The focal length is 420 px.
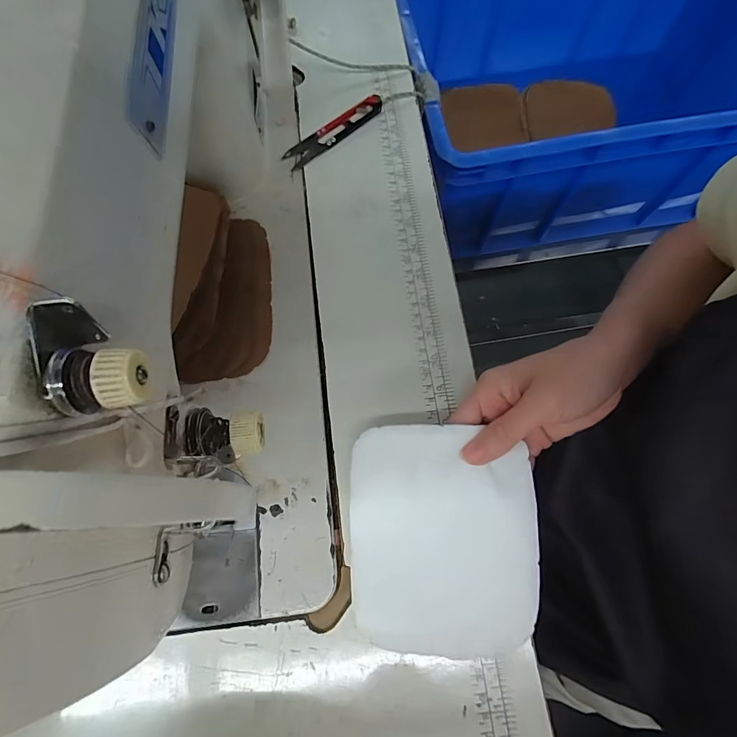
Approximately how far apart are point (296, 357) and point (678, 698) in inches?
12.94

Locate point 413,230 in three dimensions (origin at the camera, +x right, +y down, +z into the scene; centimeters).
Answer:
(3.8, -11.7, 35.6)

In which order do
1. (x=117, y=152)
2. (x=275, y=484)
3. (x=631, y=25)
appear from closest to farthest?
(x=117, y=152) < (x=275, y=484) < (x=631, y=25)

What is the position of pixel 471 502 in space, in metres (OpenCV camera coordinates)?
(0.063, 0.083, 0.260)

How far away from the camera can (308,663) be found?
261 millimetres

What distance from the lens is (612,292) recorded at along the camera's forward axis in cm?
114.4

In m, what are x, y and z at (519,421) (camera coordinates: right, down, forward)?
(0.088, 0.031, 0.246)

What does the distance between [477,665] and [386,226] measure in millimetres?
323

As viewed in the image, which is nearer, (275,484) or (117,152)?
(117,152)

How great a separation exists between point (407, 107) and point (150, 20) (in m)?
0.285

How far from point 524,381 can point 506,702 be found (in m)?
0.196

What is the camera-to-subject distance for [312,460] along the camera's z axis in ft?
0.987

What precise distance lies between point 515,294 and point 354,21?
2.587ft

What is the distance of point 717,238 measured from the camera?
316 mm

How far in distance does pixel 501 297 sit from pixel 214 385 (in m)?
0.969

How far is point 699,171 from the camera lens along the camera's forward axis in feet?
1.776

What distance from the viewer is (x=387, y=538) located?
0.876ft

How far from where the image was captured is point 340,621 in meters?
0.268

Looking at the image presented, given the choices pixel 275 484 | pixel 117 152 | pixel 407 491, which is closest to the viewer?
pixel 117 152

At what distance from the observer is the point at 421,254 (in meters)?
0.349

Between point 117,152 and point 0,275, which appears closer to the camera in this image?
point 0,275

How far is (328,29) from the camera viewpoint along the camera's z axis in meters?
0.503
